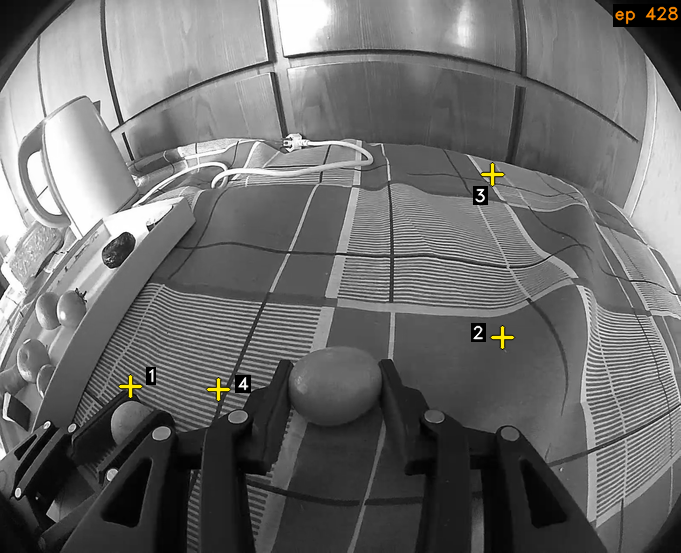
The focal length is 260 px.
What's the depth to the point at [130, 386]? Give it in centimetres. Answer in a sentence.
The range from the camera to the point at [130, 386] is 11.9 cm.
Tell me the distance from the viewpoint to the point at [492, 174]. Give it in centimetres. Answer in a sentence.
Measured from the camera, the point at [492, 174] is 28.0 cm away.
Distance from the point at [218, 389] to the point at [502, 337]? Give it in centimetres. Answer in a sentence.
Measured in 3D, the distance from the point at [502, 337] to the point at [218, 389] is 16.1 cm.
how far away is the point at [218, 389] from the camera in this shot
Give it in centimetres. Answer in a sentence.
The distance from the camera to the point at [218, 389] is 12.2 cm.
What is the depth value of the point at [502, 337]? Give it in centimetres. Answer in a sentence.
Looking through the camera, the point at [502, 337] is about 13.0 cm away.
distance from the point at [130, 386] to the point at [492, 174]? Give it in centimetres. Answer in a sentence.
In the real scene, the point at [130, 386] and the point at [492, 174] are separated by 43.8 cm, point to point.
